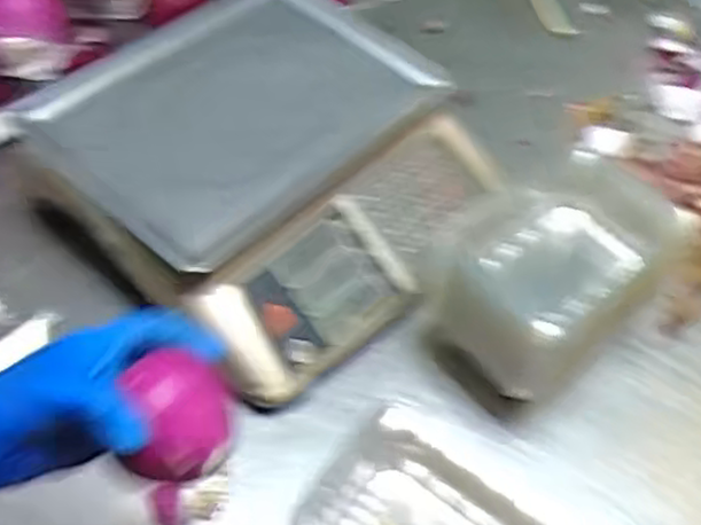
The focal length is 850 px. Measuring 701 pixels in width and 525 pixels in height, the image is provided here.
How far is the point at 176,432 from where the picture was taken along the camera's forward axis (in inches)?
16.88

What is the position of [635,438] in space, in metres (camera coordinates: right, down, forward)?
(0.244, 0.151, 0.733)

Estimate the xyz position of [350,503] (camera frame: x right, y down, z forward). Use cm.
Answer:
(0.0, 16.4, 57.9)

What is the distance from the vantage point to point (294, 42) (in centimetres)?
79.0

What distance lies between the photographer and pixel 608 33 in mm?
1031

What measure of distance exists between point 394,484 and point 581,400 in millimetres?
233

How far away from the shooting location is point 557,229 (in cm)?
74.2

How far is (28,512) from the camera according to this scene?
0.620 metres

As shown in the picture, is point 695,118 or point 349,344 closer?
point 349,344

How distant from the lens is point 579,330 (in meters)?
0.650

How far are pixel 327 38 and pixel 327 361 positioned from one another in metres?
0.312

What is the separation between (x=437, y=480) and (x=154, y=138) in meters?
0.364

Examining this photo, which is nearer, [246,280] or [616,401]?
[246,280]

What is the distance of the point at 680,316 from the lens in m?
0.799

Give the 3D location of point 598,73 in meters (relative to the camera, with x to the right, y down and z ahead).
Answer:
(0.284, -0.217, 0.980)

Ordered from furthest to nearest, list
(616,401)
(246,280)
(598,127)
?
(598,127) → (616,401) → (246,280)

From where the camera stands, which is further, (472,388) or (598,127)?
(598,127)

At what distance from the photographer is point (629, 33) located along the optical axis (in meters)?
1.033

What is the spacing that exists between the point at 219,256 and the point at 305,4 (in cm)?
29.0

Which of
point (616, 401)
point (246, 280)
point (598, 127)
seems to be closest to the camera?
point (246, 280)

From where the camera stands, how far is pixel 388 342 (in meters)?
0.745

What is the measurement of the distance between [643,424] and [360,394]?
0.824 ft
